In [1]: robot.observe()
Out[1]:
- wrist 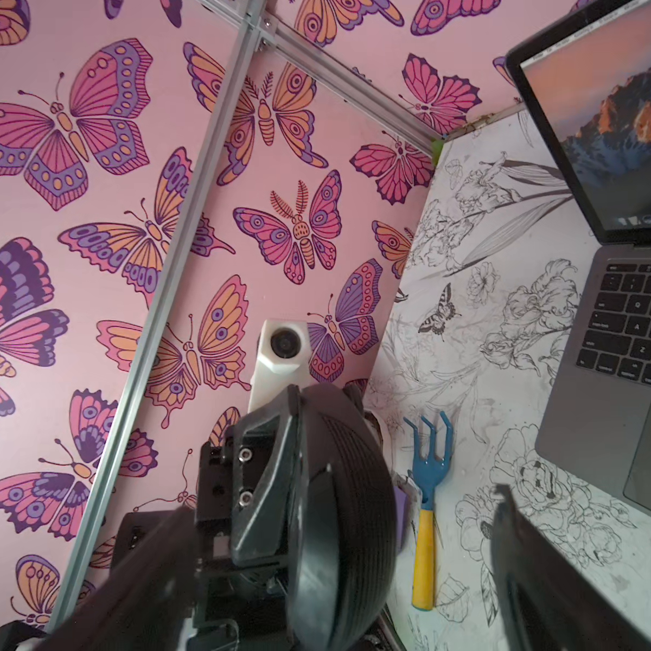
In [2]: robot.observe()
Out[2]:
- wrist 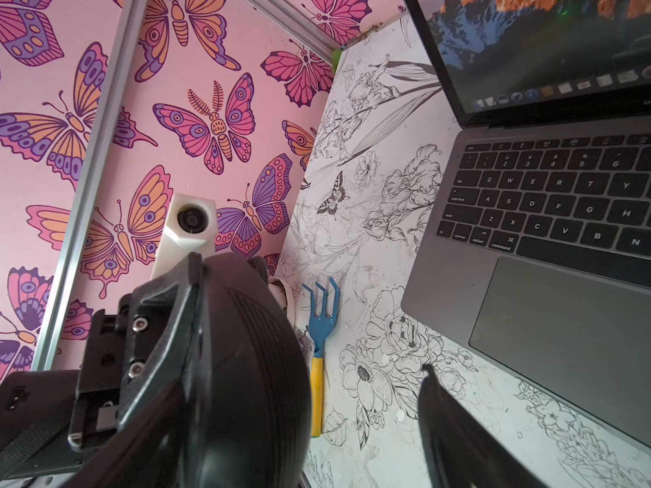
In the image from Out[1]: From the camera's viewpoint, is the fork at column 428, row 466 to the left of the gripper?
No.

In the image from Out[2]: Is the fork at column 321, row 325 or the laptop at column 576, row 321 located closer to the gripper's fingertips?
The laptop.

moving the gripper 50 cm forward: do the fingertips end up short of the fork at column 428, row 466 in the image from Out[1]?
No.

